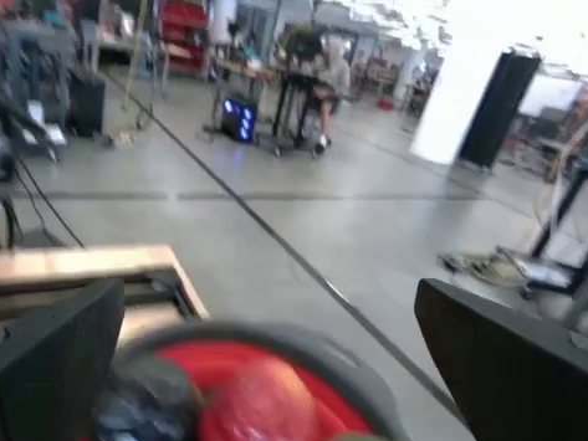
- Approach-axis distance from fingertips to the red fruit seen at (264, 396), please. Use a full sentence.
- The approach-axis offset between the TCP and the red fruit seen at (264, 396) is 5.8 cm.
- Looking through the gripper camera, what's the vertical distance between the gripper's aim line and the red fruit seen at (264, 396)? Use a full sentence.
- In the gripper frame, the vertical correction needed to align with the red fruit seen at (264, 396) is 9.3 cm down.
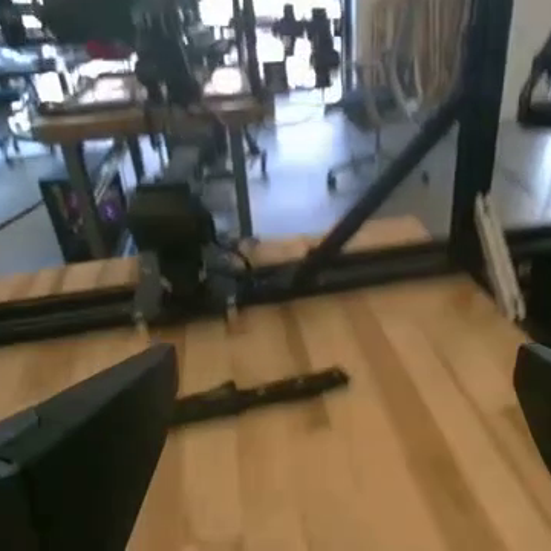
- Approach-axis distance from fingertips to the knife seen at (264, 392), please. Use a full sentence.
- The approach-axis offset between the TCP and the knife seen at (264, 392) is 30.5 cm.
- Looking through the gripper camera, what's the vertical distance between the gripper's aim line and the knife seen at (264, 392)? Use a full sentence.
- In the gripper frame, the vertical correction needed to align with the knife seen at (264, 392) is 20.3 cm down.
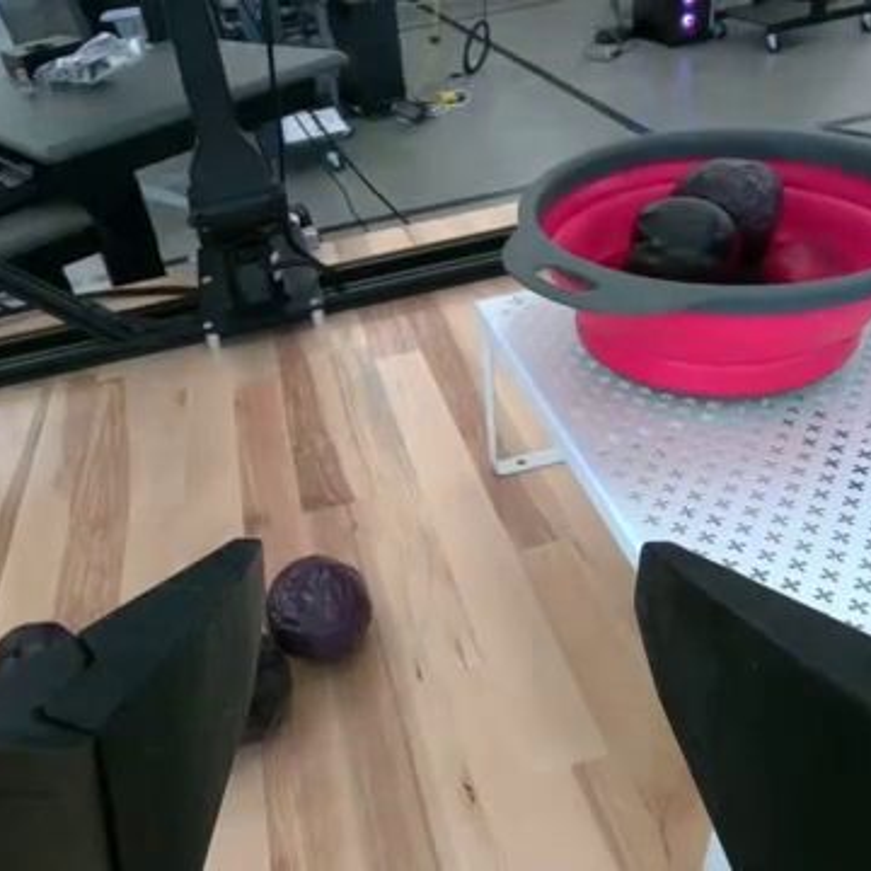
- Approach-axis distance from fingertips to the red bowl seen at (717, 347), please. Use a full sentence.
- The approach-axis offset between the TCP and the red bowl seen at (717, 347) is 24.5 cm.
